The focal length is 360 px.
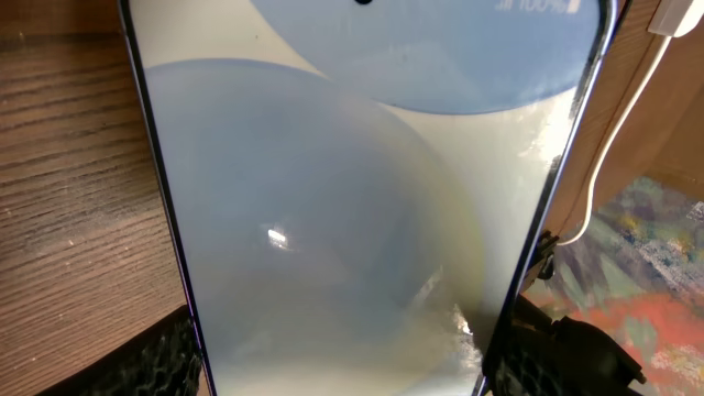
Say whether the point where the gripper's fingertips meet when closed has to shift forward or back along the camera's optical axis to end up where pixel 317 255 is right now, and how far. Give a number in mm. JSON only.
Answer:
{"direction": "back", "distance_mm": 22}

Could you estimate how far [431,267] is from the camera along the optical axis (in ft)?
0.244

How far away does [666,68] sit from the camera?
1.484 ft

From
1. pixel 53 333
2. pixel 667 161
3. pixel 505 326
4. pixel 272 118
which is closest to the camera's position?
pixel 272 118

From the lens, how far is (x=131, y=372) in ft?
0.207

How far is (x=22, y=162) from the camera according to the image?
4.50 inches

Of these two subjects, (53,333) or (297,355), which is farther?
(53,333)

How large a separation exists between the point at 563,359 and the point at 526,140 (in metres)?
0.042

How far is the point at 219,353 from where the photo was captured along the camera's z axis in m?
0.084

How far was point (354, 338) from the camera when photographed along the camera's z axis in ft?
0.274

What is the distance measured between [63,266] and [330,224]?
0.132 metres

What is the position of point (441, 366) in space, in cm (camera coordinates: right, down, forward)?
(2.2, 4.2, 8.9)

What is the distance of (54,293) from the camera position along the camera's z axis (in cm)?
14.3

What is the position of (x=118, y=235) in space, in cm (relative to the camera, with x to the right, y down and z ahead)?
(-9.7, 1.5, 14.6)

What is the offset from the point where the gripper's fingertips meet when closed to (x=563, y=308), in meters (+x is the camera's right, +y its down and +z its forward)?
(0.643, 0.299, 0.983)

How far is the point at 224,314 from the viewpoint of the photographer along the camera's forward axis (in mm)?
79

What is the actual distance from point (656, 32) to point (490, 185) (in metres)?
0.430

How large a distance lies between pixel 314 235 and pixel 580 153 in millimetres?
466

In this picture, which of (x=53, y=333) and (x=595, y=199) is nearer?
(x=53, y=333)

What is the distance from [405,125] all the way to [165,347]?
0.066m

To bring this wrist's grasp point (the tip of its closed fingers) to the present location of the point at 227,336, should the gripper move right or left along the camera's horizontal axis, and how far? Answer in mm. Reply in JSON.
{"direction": "left", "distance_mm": 28}

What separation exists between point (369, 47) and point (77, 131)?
0.114 metres

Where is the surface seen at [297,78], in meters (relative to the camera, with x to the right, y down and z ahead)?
(-0.009, -0.019, 0.057)

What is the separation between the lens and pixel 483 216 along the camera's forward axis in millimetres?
69

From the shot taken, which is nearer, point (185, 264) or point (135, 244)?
point (185, 264)

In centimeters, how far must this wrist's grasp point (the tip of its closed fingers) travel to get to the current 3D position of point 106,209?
10.8

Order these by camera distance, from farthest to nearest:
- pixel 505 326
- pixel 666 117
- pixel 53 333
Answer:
pixel 666 117 → pixel 53 333 → pixel 505 326
